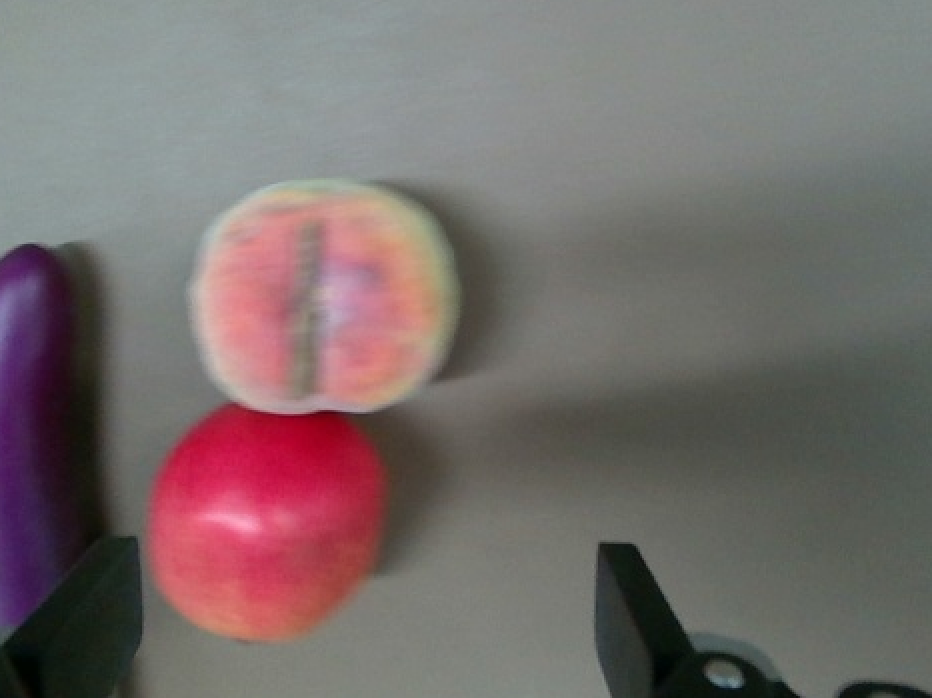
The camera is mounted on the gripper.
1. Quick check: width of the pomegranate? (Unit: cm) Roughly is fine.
roughly 7 cm
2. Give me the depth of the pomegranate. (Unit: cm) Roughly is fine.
roughly 23 cm
